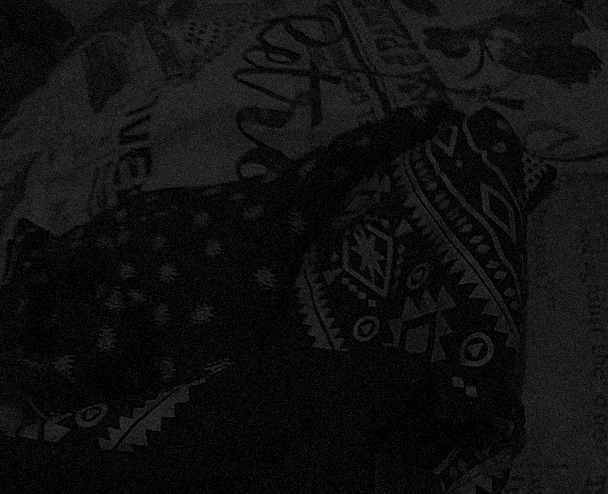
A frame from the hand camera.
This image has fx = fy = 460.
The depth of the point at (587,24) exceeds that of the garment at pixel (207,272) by 127 millimetres.
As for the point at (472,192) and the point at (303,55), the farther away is the point at (303,55).
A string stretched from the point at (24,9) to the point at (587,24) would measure 1704 millimetres.
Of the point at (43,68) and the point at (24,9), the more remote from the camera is the point at (43,68).
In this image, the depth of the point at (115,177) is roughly 374 millimetres.
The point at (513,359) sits 140 millimetres from the camera.
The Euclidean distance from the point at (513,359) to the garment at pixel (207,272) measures 140 millimetres.
